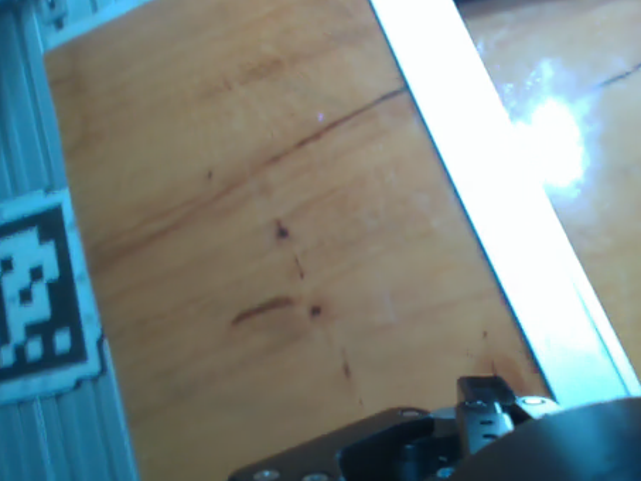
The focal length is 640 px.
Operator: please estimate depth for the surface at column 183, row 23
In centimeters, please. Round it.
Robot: Roughly 60 cm.
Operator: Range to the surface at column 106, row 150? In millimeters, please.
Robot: I'd estimate 623 mm.
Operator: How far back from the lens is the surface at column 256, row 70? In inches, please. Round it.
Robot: 23 in or so.
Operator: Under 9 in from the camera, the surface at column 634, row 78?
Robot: no
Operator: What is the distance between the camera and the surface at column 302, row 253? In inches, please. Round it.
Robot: Close to 22 in.
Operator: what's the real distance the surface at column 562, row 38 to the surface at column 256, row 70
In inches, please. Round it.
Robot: Just about 10 in.
